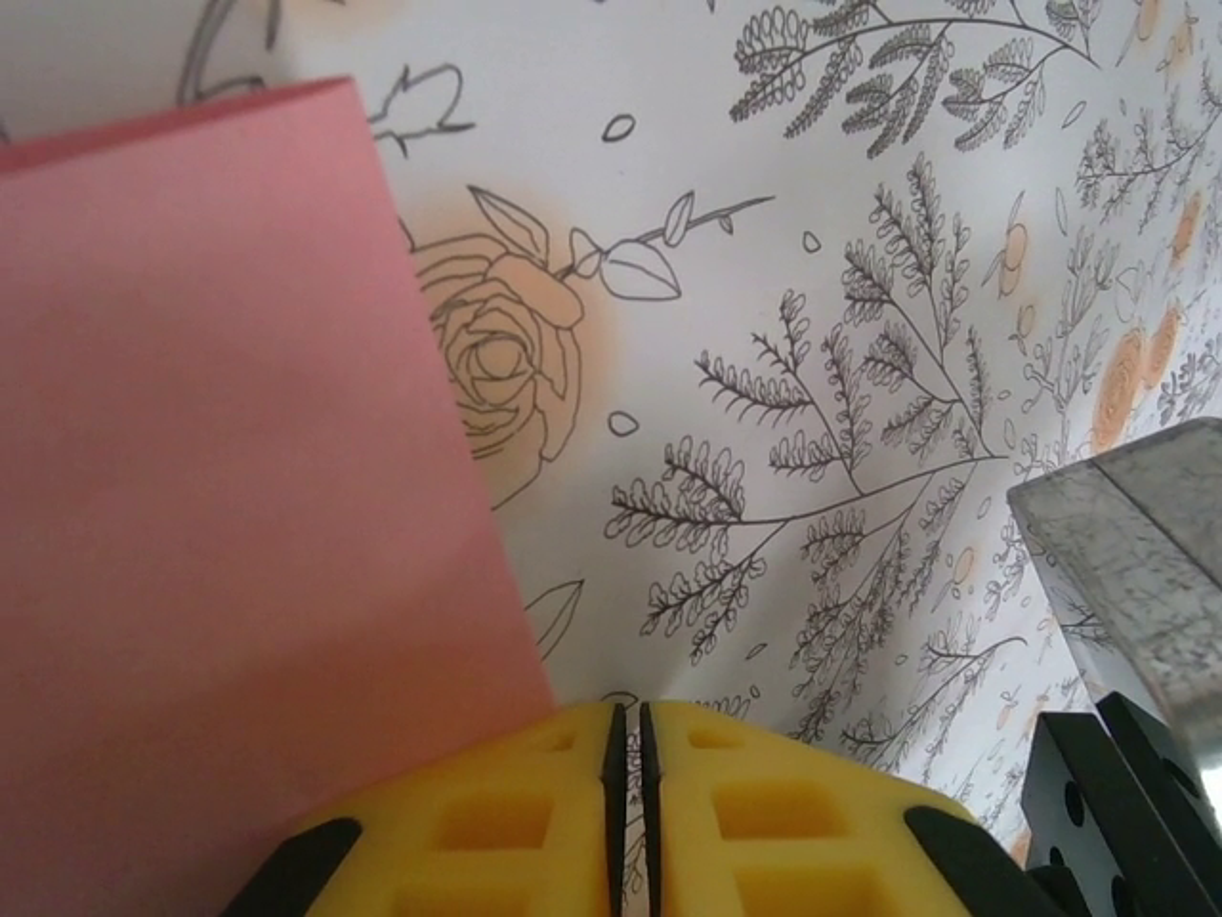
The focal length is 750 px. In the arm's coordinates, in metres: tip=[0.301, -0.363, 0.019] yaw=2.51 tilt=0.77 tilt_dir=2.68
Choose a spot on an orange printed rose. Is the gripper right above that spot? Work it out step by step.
Orange printed rose: pixel (506, 319)
Where the gripper would land: (616, 721)
Error right in the image ≈ -0.014 m
Error up in the image ≈ 0.053 m
Image right, in the arm's axes = (cos(yaw), sin(yaw)) = (cos(2.51), sin(2.51)) = (-0.807, 0.590)
Image up, in the arm's axes = (-sin(yaw), cos(yaw)) = (-0.590, -0.807)
Move = error right × image right + error up × image up = -0.014 × (-0.807, 0.590) + 0.053 × (-0.590, -0.807) = (-0.020, -0.051) m
Goal = tip + move = (0.301, -0.363) + (-0.020, -0.051) = (0.281, -0.414) m
Length of the move = √((-0.020)² + (-0.051)²) = 0.055 m
Lined up (within 0.02 m)? 0.055 ≥ 0.02, so no
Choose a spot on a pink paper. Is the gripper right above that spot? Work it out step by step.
Pink paper: pixel (260, 610)
Where the gripper would land: (616, 721)
Error right in the image ≈ -0.040 m
Error up in the image ≈ 0.034 m
Image right, in the arm's axes = (cos(yaw), sin(yaw)) = (cos(2.51), sin(2.51)) = (-0.807, 0.590)
Image up, in the arm's axes = (-sin(yaw), cos(yaw)) = (-0.590, -0.807)
Move = error right × image right + error up × image up = -0.040 × (-0.807, 0.590) + 0.034 × (-0.590, -0.807) = (0.012, -0.051) m
Goal = tip + move = (0.301, -0.363) + (0.012, -0.051) = (0.313, -0.414) m
Length of the move = √(0.012² + (-0.051)²) = 0.052 m
Lined up (within 0.02 m)? 0.052 ≥ 0.02, so no
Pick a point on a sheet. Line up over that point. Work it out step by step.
Sheet: pixel (833, 268)
Where the gripper would land: (616, 721)
Error right in the image ≈ 0.041 m
Error up in the image ≈ 0.055 m
Image right, in the arm's axes = (cos(yaw), sin(yaw)) = (cos(2.51), sin(2.51)) = (-0.807, 0.590)
Image up, in the arm's axes = (-sin(yaw), cos(yaw)) = (-0.590, -0.807)
Move = error right × image right + error up × image up = 0.041 × (-0.807, 0.590) + 0.055 × (-0.590, -0.807) = (-0.066, -0.020) m
Goal = tip + move = (0.301, -0.363) + (-0.066, -0.020) = (0.235, -0.383) m
Length of the move = √((-0.066)² + (-0.020)²) = 0.069 m
Lined up to begin with (within 0.02 m)? 0.069 ≥ 0.02, so no
